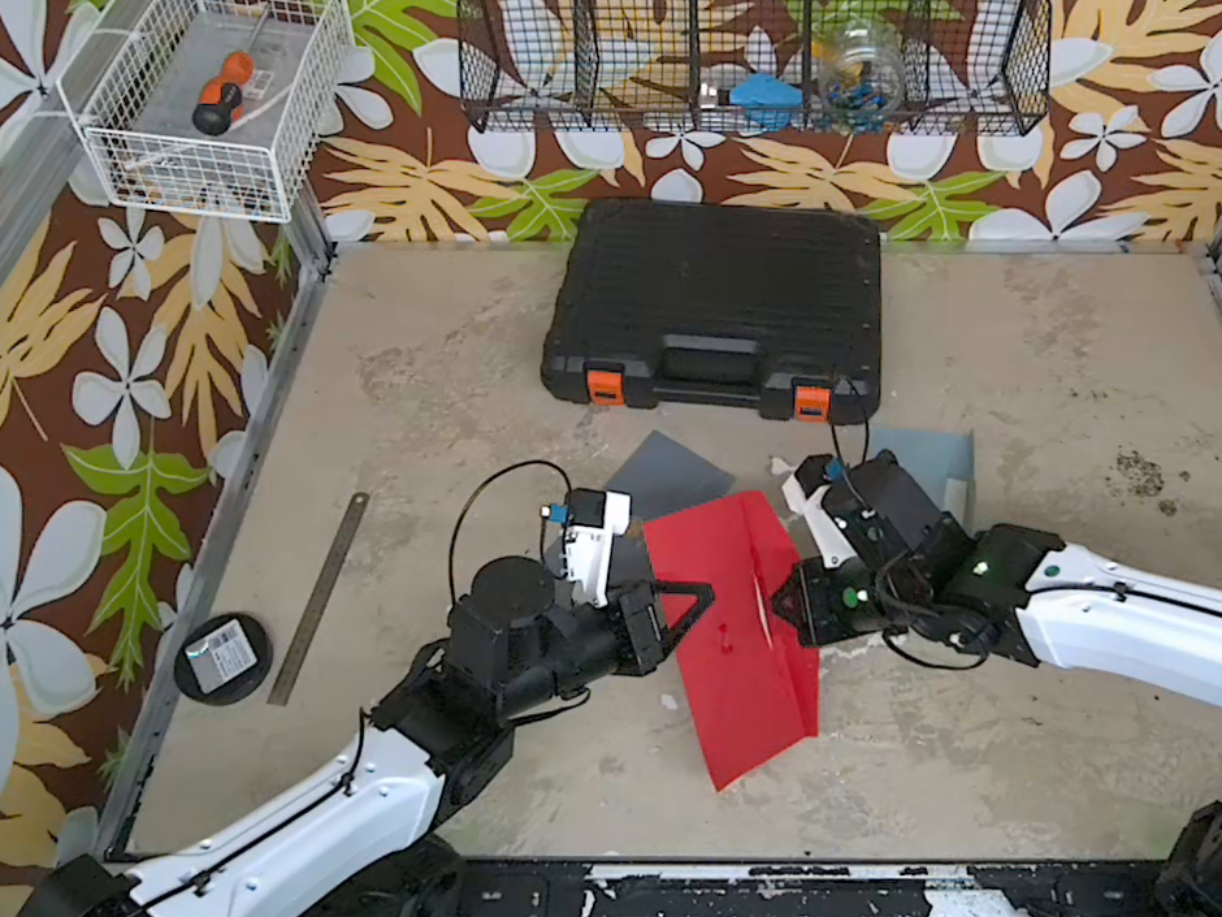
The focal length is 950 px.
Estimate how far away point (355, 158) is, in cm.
116.7
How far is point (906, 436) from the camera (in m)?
1.052
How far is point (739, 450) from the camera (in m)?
1.040
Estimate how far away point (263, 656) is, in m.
0.884
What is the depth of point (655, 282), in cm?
110.3
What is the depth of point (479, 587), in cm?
64.7
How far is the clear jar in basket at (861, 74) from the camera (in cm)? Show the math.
Edges: (861, 14), (861, 133)
Actual size ≈ 11.9 cm
Size in the image = 133 − 14 = 119 px
Depth = focal length × actual size / size in the image = 950 × 11.9 / 119 = 95.0 cm
